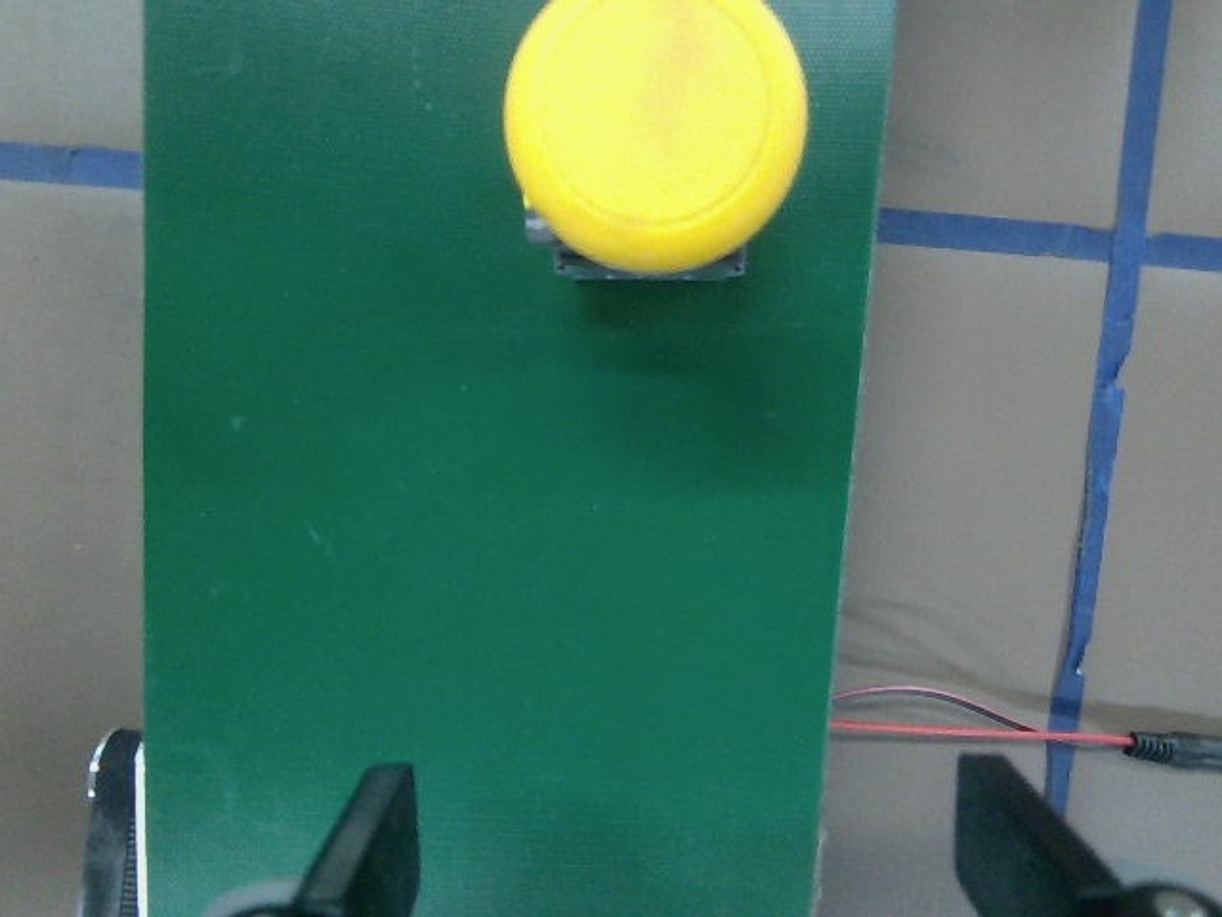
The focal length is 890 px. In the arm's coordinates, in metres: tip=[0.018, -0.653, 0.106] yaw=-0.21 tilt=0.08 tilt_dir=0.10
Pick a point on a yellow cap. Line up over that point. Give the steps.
Yellow cap: at (655, 113)
Where the gripper would land: (657, 709)
Gap right in the picture ≈ -0.006 m
Gap up in the picture ≈ 0.108 m
Picture right, in the arm's axes = (cos(yaw), sin(yaw)) = (cos(-0.21), sin(-0.21)) = (0.978, -0.208)
Picture up, in the arm's axes = (-sin(yaw), cos(yaw)) = (0.208, 0.978)
Move = gap right · picture right + gap up · picture up = -0.006 · (0.978, -0.208) + 0.108 · (0.208, 0.978) = (0.017, 0.107) m
New position = tip + move = (0.018, -0.653) + (0.017, 0.107) = (0.035, -0.546) m
Length of the move = √(0.017² + 0.107²) = 0.108 m
Already lined up (within 0.02 m)? 0.108 ≥ 0.02, so no
